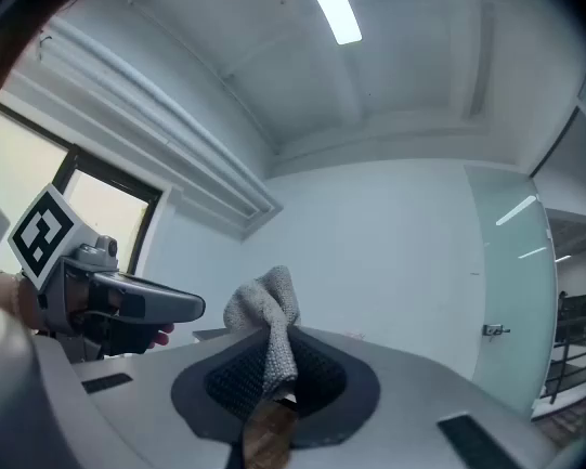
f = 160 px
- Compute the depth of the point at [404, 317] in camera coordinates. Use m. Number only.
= 1.080
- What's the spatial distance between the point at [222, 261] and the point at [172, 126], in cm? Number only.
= 145.5
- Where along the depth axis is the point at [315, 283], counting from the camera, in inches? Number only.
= 59.2
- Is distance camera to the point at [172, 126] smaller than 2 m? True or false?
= true
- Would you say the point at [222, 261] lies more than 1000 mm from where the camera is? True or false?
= true
